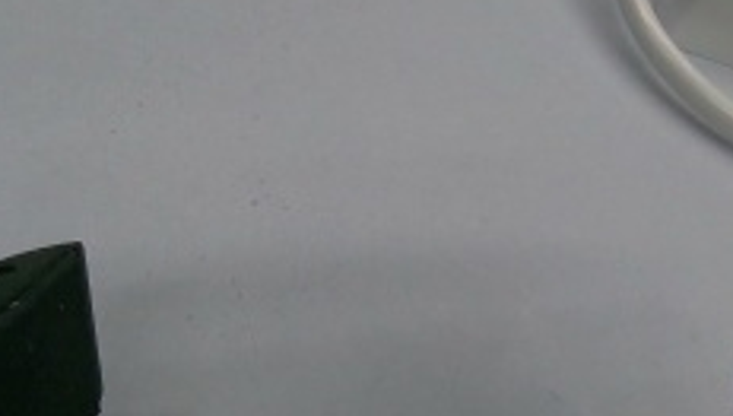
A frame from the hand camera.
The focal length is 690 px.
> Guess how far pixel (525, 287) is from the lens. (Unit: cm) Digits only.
13.5
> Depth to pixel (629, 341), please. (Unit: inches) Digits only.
5.2
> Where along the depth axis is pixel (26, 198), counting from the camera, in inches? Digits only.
4.9
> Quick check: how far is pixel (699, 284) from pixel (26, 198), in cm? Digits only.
13.5
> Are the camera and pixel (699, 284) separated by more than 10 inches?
No.
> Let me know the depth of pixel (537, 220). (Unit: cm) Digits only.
14.6
